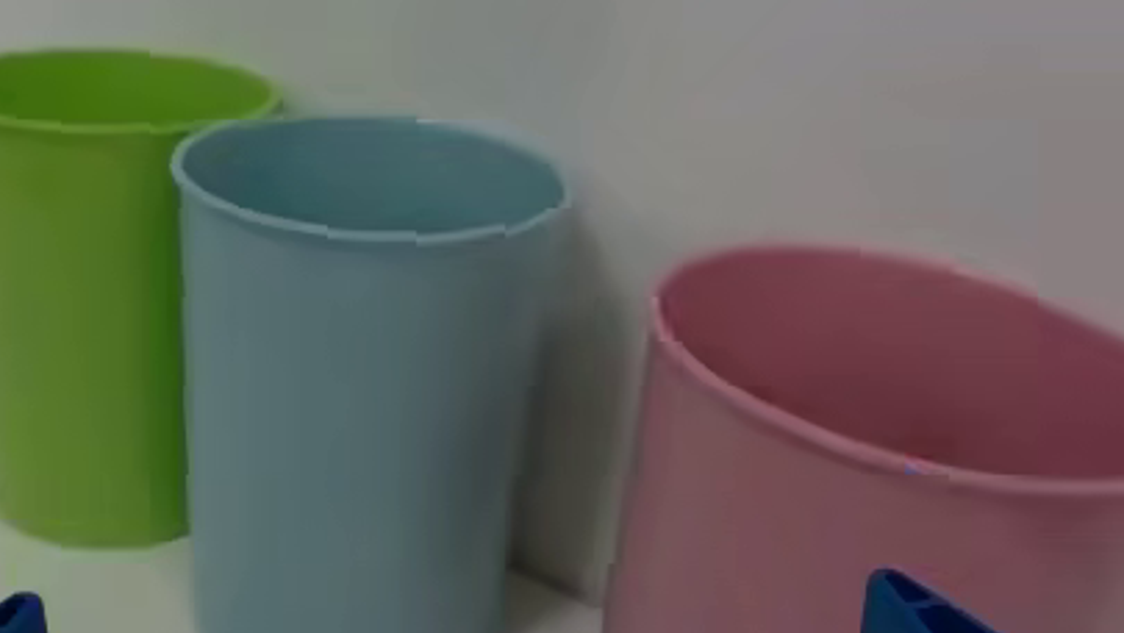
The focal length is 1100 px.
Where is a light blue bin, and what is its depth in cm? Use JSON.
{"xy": [362, 348], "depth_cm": 40.7}
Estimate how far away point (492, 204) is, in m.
0.497
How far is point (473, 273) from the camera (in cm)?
40.4
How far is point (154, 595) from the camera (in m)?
0.540
